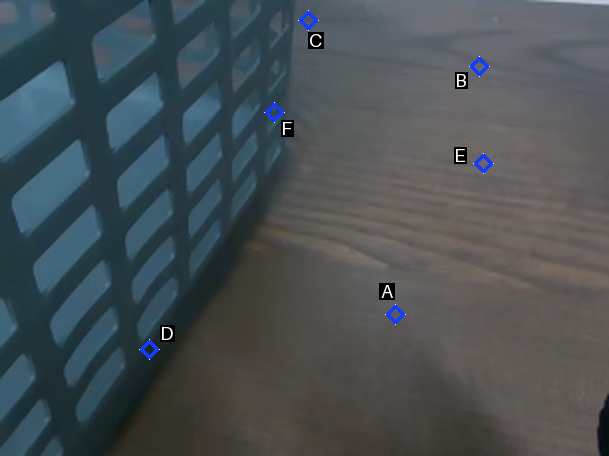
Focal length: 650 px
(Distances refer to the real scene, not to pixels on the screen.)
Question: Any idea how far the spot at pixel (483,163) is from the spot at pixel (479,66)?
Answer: ~122 mm

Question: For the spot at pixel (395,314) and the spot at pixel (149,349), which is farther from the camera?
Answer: the spot at pixel (395,314)

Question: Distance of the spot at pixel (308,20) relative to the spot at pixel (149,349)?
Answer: ~369 mm

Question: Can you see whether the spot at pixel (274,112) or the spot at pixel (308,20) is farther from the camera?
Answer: the spot at pixel (308,20)

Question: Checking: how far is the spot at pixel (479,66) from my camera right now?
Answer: ~475 mm

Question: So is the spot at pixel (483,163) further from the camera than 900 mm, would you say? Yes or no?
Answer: no

